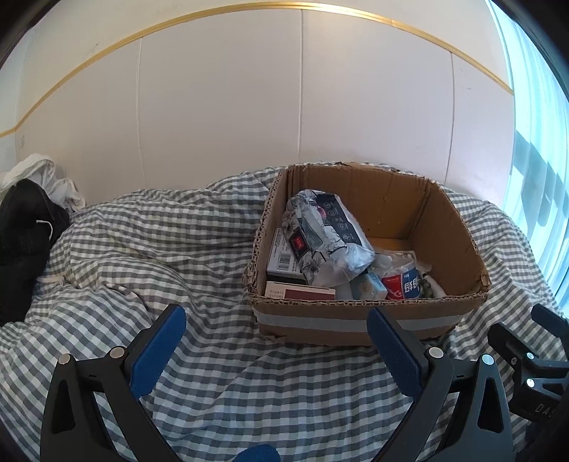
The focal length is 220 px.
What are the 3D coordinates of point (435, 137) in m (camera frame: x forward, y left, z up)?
(0.379, -0.383, 0.254)

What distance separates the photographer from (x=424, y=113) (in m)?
0.355

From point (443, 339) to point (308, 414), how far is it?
218mm

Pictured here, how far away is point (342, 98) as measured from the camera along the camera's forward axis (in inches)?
14.47

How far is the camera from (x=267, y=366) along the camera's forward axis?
0.241 m

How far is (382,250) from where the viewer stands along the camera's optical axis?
37.8 centimetres

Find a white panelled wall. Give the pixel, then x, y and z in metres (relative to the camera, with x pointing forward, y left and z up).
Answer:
(221, 99), at (0.379, 0.118, 0.303)

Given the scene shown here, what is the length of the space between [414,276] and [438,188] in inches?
6.26

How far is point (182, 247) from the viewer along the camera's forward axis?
36.9cm

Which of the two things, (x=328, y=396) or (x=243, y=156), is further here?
(x=243, y=156)

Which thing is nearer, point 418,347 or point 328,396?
point 418,347

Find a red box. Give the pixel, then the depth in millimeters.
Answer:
[302,294], 217 millimeters

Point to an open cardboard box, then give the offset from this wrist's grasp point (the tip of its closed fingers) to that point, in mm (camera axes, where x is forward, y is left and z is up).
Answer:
[359, 322], offset (57, -78, -41)

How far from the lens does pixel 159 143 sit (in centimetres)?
42.7

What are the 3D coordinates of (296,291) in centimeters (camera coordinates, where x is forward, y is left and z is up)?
(21.9, -2.0, -5.0)

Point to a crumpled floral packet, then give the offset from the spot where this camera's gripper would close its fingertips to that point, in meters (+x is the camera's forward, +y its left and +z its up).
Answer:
(327, 238), offset (0.086, -0.051, 0.039)

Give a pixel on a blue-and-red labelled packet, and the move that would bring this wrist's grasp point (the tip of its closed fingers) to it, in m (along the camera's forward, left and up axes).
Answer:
(403, 283), offset (0.105, -0.157, -0.015)

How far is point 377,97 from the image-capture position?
1.166 feet

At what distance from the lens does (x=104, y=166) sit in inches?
17.77

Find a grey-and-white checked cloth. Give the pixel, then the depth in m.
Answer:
(150, 248), 0.350 m

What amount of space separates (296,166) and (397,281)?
21.9cm

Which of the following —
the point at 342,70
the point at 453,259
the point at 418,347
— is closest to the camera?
the point at 418,347

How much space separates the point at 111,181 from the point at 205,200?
0.373 metres
